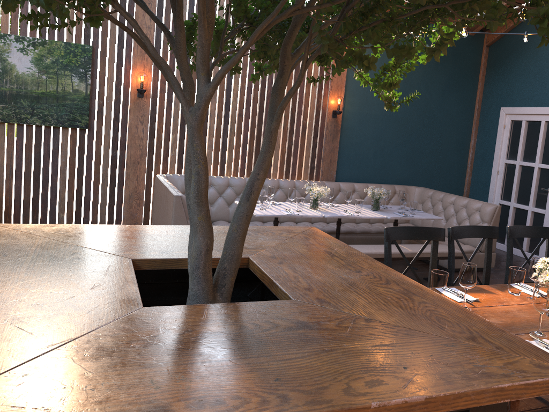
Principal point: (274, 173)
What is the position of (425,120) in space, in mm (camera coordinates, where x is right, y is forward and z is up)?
(2422, 7585, 856)

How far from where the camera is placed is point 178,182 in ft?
19.9

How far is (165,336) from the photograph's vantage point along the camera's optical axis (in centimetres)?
131

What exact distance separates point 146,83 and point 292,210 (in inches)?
93.9

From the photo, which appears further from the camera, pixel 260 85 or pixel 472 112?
pixel 472 112

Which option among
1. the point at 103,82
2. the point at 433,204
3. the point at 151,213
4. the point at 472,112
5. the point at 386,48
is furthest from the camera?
the point at 472,112

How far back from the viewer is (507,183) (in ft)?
24.2

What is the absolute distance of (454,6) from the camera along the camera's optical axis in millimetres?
1679

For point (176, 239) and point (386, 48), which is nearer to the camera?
point (386, 48)

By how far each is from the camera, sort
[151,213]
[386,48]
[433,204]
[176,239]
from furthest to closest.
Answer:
[433,204] → [151,213] → [176,239] → [386,48]

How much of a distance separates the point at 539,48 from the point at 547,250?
4406mm

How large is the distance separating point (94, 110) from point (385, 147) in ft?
13.9

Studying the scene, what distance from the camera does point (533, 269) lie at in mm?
2739

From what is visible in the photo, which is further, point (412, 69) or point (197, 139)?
point (412, 69)

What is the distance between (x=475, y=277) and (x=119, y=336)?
1.88 meters

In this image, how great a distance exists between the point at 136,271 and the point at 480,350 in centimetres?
169

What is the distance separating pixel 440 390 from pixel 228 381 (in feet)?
1.71

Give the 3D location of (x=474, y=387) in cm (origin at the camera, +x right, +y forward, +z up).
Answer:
(50, 119, -54)

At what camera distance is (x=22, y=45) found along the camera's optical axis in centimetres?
538

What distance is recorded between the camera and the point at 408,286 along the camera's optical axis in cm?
195

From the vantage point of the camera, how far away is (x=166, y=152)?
616 centimetres

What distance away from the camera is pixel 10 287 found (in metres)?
1.56

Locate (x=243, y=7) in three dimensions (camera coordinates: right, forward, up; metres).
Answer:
(-0.15, 2.30, 0.81)
